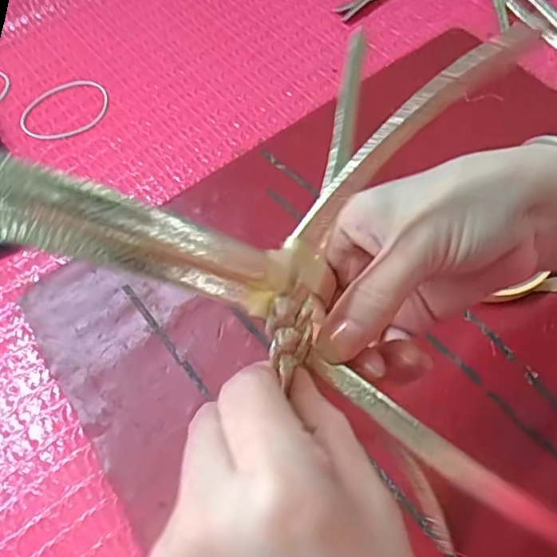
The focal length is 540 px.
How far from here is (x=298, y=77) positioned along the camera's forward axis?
1.510 ft

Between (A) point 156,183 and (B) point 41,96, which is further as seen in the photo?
(B) point 41,96

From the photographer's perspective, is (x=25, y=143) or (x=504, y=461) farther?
(x=25, y=143)

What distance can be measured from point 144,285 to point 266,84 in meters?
0.216

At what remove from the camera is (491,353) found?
30.8 cm

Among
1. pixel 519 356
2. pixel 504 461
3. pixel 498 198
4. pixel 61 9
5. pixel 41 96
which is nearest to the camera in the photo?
pixel 498 198

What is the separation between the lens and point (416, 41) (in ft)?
1.579

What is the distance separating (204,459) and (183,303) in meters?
0.206

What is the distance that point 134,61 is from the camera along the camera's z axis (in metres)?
0.484

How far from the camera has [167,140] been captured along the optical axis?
43.5cm

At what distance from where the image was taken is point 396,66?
17.02 inches

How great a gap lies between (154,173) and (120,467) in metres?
0.222

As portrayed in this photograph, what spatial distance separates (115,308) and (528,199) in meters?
0.244

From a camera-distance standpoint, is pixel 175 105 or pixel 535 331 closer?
pixel 535 331

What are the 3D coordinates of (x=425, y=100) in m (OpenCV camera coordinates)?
(0.045, -0.054, 0.166)

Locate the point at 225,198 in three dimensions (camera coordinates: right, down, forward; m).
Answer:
(-0.036, -0.055, 0.374)

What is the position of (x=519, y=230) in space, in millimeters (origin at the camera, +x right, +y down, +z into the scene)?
(88, -18, 198)

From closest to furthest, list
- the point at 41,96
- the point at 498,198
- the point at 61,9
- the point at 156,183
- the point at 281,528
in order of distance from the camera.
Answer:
the point at 281,528 → the point at 498,198 → the point at 156,183 → the point at 41,96 → the point at 61,9

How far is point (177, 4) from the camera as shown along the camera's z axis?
0.525m

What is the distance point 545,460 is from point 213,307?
0.199 metres

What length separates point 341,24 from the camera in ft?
1.605

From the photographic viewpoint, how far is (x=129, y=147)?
1.420ft

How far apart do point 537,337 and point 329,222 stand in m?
0.173
